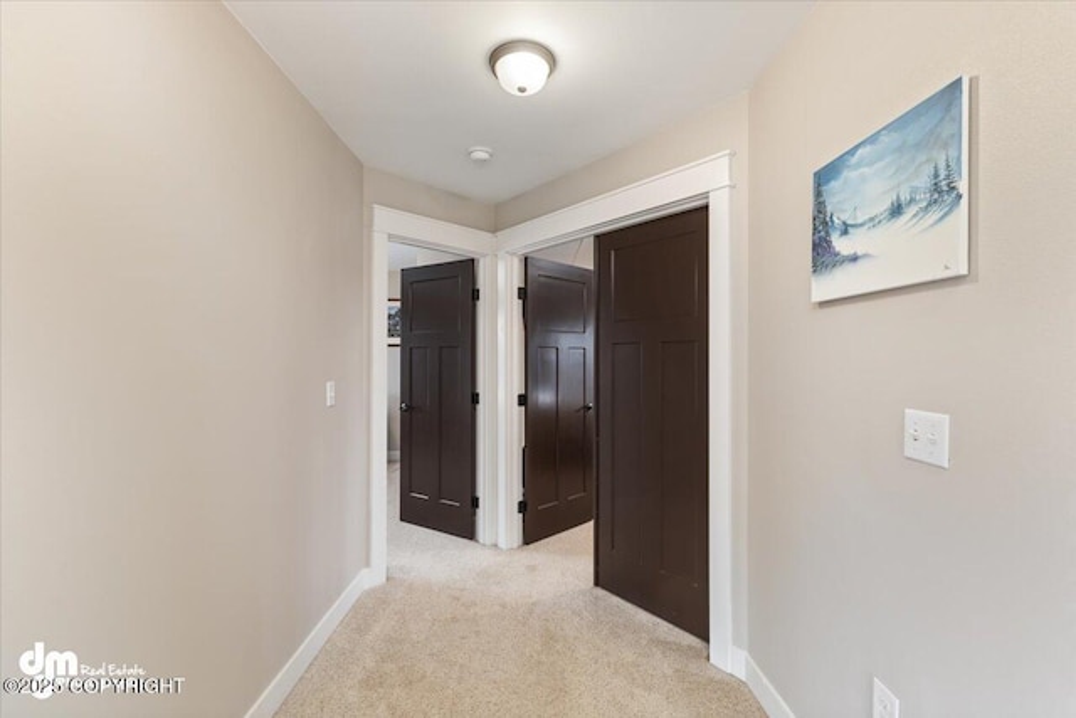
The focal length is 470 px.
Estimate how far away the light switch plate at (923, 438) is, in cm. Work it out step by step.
Endpoints: (926, 411), (926, 464)
Physical size ~ 12.1 cm
Size in the image = 464 - 411 = 53 px
Depth = focal length * physical size / size in the image = 470 * 12.1 / 53 = 107.3 cm
